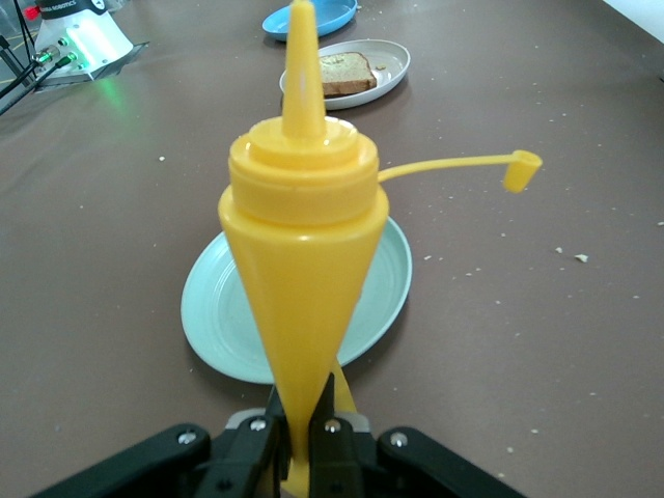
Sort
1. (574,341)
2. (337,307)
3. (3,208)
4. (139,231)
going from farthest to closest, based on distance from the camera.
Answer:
(3,208) → (139,231) → (574,341) → (337,307)

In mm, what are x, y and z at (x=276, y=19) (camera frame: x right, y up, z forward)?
(-122, 487, 838)

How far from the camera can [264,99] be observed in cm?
64.7

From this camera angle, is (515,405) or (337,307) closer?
(337,307)

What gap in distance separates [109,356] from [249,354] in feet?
0.457

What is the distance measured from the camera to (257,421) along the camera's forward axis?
0.119m

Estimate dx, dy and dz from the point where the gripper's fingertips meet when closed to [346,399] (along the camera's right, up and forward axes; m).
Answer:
(0.018, -0.029, 0.075)

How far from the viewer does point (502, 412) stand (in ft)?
0.848

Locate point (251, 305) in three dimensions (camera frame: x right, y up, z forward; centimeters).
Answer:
(-2.2, -1.4, 10.5)

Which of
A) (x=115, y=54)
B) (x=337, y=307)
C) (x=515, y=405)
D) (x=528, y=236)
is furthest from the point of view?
(x=115, y=54)

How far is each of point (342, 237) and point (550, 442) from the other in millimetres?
231

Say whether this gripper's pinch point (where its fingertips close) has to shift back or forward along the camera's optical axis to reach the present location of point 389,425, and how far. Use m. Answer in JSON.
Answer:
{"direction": "forward", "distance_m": 0.103}

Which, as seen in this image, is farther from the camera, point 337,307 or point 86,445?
point 86,445

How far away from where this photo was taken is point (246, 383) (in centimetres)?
30.9

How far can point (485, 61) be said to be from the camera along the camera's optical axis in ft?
1.933

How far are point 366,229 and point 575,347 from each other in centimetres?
25.5

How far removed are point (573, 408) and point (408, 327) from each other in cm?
11.9

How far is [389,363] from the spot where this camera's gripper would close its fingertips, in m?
0.145

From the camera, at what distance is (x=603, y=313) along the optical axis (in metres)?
0.291

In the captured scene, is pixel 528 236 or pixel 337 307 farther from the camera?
pixel 528 236

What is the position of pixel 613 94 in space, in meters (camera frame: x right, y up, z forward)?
(0.330, 0.185, 0.471)

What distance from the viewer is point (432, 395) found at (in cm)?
27.5

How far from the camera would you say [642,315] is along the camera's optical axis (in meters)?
0.284

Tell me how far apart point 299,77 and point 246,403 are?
267mm

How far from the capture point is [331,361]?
121 mm

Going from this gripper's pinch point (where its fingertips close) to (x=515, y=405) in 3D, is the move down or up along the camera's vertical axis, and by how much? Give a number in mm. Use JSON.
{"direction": "down", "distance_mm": 41}

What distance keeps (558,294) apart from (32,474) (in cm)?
41.6
